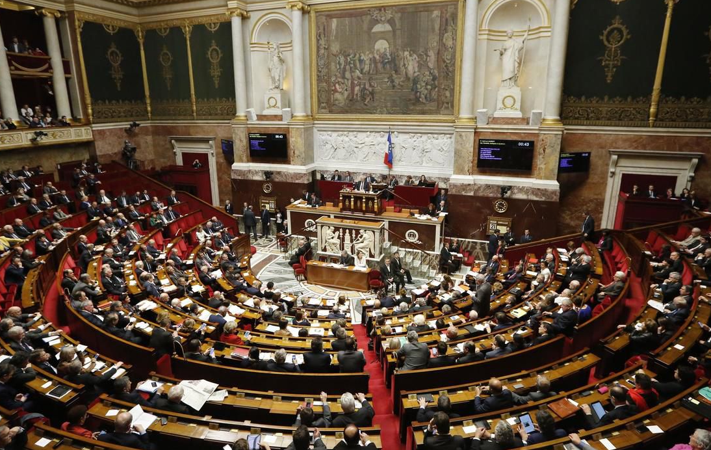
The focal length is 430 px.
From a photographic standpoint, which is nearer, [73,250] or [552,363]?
[552,363]

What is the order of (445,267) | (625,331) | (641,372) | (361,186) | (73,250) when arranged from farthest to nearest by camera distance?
1. (361,186)
2. (445,267)
3. (73,250)
4. (625,331)
5. (641,372)

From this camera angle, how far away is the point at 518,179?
1632 centimetres

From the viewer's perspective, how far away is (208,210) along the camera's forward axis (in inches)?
719

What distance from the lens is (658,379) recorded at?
6131mm

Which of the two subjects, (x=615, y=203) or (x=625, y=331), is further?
(x=615, y=203)

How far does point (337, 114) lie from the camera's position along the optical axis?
62.5ft

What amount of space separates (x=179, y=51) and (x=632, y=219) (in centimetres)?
2117

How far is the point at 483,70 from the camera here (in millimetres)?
16668

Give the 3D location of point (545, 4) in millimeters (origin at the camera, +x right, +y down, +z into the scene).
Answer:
(6967, -8074, 15468)

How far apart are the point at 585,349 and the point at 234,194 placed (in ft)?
56.7

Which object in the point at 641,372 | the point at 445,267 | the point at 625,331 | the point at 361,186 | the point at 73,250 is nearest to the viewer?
the point at 641,372

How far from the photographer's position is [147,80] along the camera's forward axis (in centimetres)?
2177

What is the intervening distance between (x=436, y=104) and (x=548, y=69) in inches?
169

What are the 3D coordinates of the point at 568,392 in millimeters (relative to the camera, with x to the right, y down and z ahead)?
(2827, 2220, 5727)

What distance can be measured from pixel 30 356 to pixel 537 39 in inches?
694

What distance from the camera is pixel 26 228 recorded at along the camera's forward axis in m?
12.4

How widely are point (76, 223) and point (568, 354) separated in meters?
14.6

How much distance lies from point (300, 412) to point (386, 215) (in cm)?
1160

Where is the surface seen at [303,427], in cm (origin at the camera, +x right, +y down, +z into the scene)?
(-57, 220, 468)

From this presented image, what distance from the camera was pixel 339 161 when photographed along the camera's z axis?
19.5 m

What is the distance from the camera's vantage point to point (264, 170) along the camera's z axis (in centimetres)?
1961
